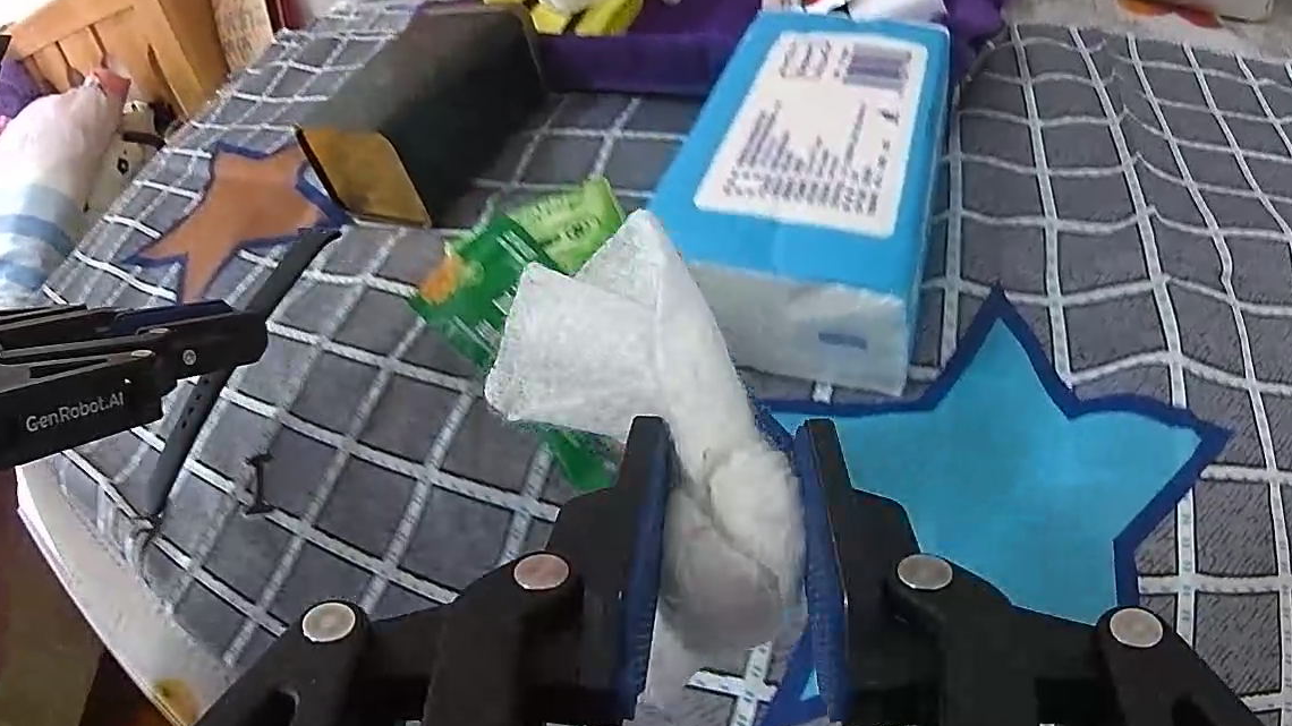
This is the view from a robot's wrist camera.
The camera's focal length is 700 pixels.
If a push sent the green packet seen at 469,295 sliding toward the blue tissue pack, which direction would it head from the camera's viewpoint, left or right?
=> right
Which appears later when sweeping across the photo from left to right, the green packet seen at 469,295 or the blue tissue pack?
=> the blue tissue pack
